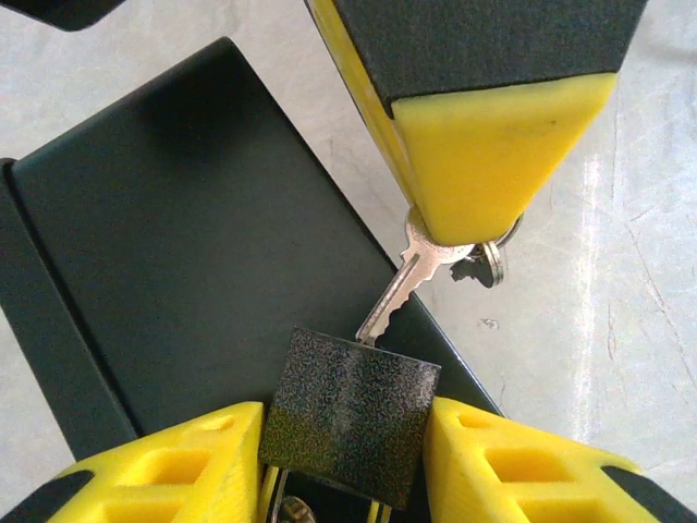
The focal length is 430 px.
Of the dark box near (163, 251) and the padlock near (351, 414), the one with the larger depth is the dark box.
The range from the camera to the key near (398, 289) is 95 millimeters.
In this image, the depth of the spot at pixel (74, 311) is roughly 103 millimeters.
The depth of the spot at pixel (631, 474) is 61 millimeters.
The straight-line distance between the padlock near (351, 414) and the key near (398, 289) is 28 millimeters.
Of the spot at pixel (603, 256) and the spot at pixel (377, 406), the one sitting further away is the spot at pixel (603, 256).
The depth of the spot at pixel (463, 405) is 85 millimeters.
